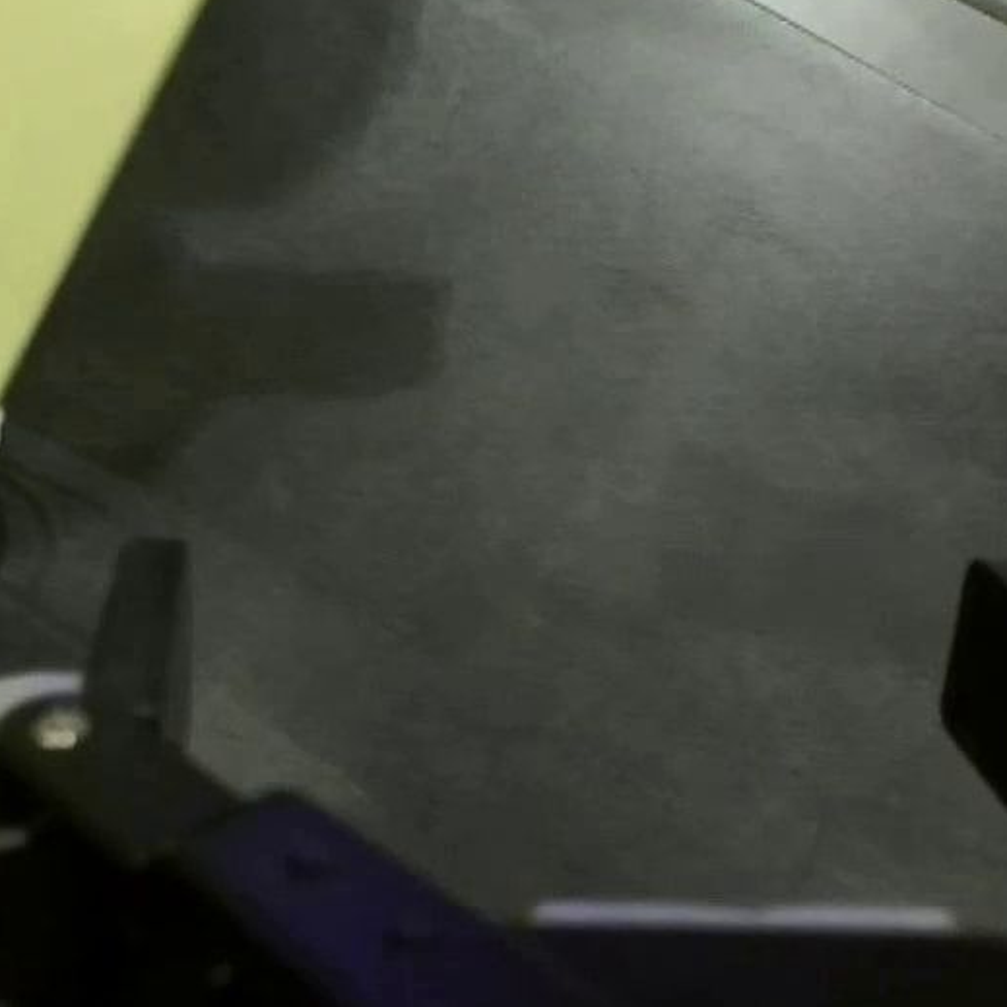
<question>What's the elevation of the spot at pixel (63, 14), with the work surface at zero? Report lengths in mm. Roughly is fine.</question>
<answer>254 mm</answer>
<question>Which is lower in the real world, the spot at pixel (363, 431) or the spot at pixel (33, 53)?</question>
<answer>the spot at pixel (363, 431)</answer>
